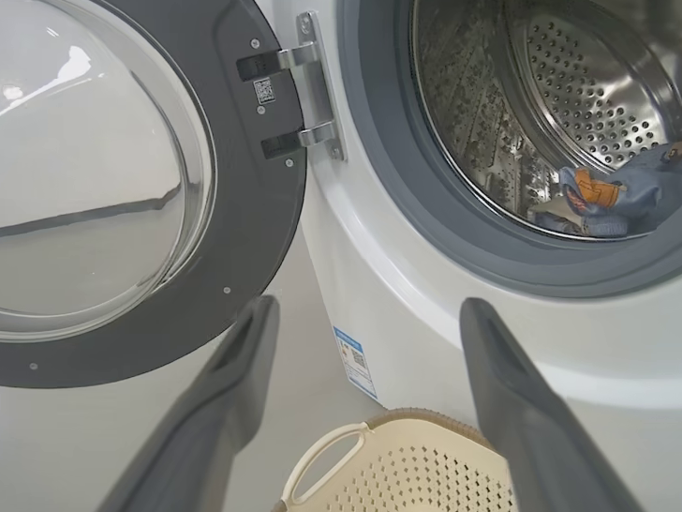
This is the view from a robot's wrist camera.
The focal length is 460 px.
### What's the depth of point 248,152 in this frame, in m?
0.445 metres.

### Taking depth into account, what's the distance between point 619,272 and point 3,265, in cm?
48.7 centimetres.

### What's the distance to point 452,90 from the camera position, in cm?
62.9 centimetres.

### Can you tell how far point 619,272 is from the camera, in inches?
11.4 inches.

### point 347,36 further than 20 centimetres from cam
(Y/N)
Y.

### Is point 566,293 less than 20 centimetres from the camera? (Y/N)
N.

